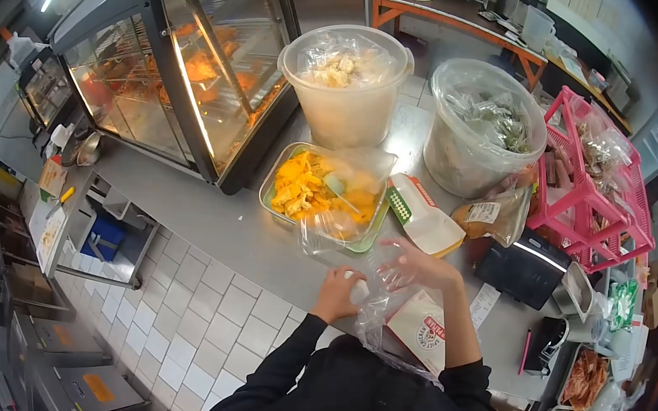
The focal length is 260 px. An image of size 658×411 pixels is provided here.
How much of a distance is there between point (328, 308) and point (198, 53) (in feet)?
1.987

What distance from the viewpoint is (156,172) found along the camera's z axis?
2.523 ft

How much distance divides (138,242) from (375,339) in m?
1.551

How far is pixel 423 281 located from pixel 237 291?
1.208m

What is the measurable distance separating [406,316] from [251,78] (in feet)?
2.175

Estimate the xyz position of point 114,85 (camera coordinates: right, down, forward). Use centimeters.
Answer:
(-75.2, -45.9, 60.7)

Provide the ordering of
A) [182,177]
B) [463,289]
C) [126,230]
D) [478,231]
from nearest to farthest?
[463,289]
[478,231]
[182,177]
[126,230]

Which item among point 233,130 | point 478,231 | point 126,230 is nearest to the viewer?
point 478,231

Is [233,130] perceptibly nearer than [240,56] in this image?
No

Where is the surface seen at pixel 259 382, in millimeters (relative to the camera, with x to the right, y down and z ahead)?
(-119, 316, 367)

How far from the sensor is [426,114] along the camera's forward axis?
0.734 meters

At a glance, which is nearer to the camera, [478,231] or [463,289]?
[463,289]

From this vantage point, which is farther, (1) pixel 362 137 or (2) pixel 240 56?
(1) pixel 362 137

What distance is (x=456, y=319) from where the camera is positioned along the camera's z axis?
0.351m

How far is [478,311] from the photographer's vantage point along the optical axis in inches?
20.20

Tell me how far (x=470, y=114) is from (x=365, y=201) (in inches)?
13.07

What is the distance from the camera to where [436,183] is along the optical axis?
0.663 m

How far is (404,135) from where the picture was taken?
2.344 feet

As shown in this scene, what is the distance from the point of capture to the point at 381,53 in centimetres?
55.4

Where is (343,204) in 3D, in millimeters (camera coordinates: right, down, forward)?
(33, -2, 607)

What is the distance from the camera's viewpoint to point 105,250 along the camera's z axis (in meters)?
1.146

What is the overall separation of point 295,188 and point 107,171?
92.8cm

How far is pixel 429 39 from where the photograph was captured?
1.825 m
